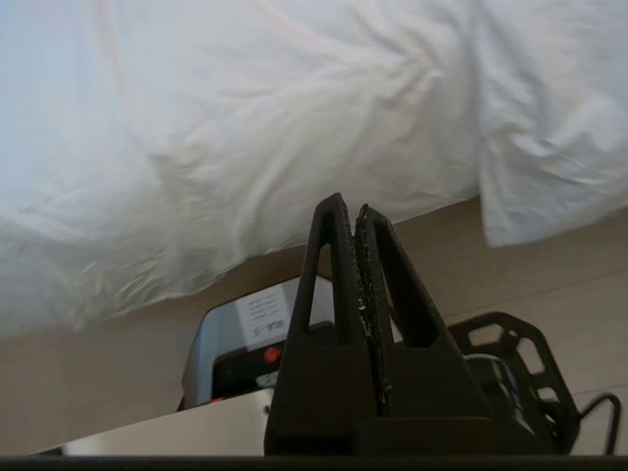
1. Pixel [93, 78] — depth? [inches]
Estimated at 21.1 in.
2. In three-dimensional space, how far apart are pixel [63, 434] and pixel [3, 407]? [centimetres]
My estimate is 26.7 cm.
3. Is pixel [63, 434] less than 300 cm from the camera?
Yes
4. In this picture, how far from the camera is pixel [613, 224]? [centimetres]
Close to 81.8 cm.
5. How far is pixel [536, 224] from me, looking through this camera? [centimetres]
57.1 cm or so.
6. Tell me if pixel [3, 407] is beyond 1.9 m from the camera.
No
